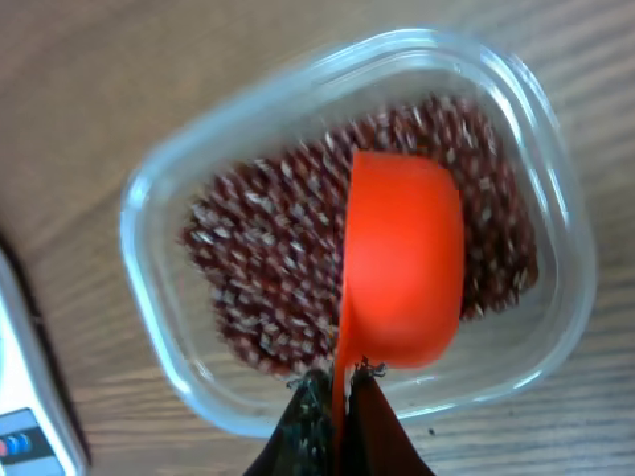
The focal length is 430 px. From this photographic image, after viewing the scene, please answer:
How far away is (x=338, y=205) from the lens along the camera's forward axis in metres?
0.170

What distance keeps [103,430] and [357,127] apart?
280mm

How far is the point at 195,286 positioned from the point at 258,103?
0.085 metres

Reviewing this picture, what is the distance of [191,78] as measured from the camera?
0.241 meters

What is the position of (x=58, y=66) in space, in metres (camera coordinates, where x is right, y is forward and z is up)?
(-0.164, 0.283, 0.109)

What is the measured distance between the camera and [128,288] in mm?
281

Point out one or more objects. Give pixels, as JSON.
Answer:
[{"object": "clear plastic tub", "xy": [163, 217]}, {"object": "orange scoop", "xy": [401, 258]}]

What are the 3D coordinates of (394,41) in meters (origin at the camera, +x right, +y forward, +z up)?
(0.035, 0.190, 0.088)

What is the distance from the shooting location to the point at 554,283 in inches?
6.88

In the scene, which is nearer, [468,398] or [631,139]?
[631,139]

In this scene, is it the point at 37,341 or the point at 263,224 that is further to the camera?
the point at 37,341

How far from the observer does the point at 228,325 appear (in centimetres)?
19.0

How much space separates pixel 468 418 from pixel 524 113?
0.140 metres

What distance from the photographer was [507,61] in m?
0.172

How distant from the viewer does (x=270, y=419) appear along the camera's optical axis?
0.157m

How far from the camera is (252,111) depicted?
148 millimetres

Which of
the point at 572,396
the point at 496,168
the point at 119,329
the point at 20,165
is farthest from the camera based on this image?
the point at 20,165

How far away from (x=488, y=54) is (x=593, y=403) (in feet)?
0.508
